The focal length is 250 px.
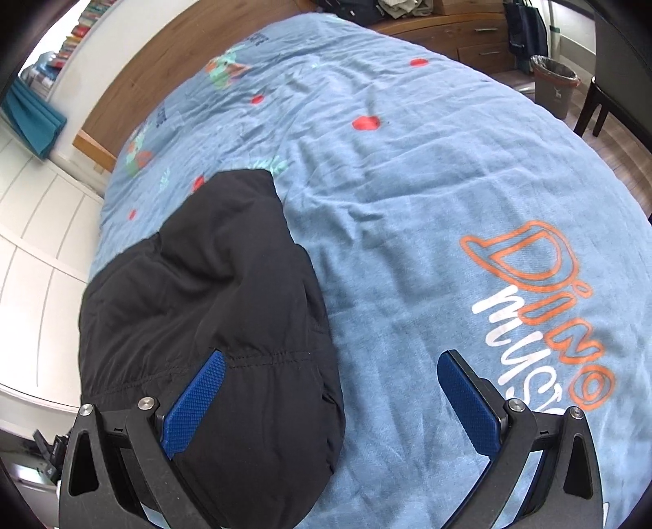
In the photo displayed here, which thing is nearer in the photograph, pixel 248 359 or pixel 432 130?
pixel 248 359

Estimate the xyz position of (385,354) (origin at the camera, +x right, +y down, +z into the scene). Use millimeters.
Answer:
(41, 58, 180)

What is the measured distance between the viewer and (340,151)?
0.923ft

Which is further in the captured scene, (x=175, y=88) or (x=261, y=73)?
(x=175, y=88)

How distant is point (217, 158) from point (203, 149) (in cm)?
11.8

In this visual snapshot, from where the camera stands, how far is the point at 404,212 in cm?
21.6

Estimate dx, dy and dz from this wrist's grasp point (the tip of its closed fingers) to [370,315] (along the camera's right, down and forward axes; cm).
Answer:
(3.1, -0.6, 6.8)

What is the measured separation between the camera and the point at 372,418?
0.162 meters

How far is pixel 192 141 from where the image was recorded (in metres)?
0.569

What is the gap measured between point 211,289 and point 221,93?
0.844 meters

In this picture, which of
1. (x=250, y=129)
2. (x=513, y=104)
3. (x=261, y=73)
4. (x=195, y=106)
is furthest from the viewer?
(x=195, y=106)

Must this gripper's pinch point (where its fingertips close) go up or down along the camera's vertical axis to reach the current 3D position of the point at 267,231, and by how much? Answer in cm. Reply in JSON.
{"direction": "up", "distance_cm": 6.7}

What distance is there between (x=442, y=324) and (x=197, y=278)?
0.187 meters

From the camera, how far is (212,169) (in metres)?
0.422

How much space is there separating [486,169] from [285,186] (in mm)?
233

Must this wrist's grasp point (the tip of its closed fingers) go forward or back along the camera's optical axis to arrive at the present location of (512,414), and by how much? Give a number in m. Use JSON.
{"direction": "back", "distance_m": 0.074}

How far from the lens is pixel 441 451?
0.131 meters

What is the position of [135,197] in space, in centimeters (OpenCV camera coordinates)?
(-68.8, -28.1, 65.7)

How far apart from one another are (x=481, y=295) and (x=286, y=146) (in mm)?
321

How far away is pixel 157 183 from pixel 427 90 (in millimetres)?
723

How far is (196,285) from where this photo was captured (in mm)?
173

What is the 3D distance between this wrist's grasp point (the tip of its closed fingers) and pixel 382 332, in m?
0.071

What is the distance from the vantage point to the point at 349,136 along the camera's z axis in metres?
0.287

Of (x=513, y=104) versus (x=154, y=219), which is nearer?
(x=513, y=104)

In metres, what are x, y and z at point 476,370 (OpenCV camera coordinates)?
(0.100, 0.064, 0.144)

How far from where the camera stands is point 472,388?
7.3 centimetres

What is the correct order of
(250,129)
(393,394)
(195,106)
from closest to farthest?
(393,394) < (250,129) < (195,106)
